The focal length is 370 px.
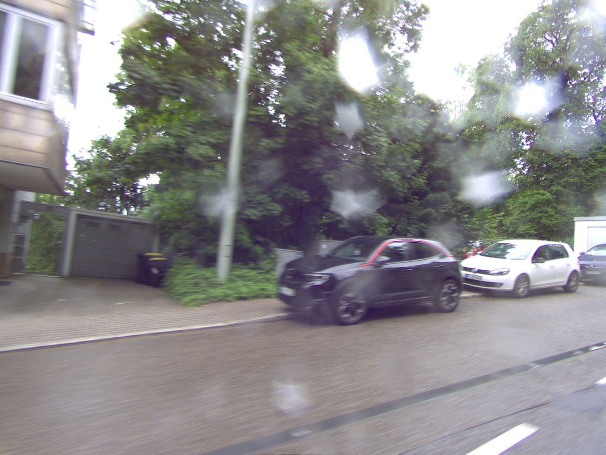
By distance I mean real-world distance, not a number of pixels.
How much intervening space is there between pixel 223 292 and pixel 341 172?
167 inches

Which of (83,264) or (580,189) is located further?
(580,189)

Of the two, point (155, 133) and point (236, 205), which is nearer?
point (155, 133)

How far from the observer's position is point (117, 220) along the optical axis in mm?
13518

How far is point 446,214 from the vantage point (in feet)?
42.8

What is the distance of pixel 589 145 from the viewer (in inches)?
1248

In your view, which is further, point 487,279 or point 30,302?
point 487,279

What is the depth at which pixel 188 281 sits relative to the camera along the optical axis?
28.6 feet

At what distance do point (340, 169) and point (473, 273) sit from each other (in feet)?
15.3

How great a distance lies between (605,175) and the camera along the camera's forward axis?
3160cm

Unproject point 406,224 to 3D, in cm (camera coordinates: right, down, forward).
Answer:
(372, -11, 1357)

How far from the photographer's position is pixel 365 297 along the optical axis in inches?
265

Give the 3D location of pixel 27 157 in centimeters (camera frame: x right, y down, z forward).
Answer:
(-496, -122, 659)

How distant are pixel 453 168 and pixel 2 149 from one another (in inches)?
497

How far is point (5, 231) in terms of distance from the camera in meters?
10.9

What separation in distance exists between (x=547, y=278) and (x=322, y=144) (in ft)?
24.6

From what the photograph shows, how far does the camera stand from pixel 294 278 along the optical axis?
687 centimetres

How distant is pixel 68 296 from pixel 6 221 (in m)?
4.07

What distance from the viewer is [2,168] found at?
7.66 metres

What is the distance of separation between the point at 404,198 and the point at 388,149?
111 inches

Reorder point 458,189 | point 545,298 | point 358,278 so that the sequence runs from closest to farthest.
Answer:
1. point 358,278
2. point 545,298
3. point 458,189

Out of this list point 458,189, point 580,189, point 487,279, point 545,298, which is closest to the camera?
point 545,298

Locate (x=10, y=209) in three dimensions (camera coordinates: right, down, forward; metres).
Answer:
(-8.77, -0.52, 10.94)
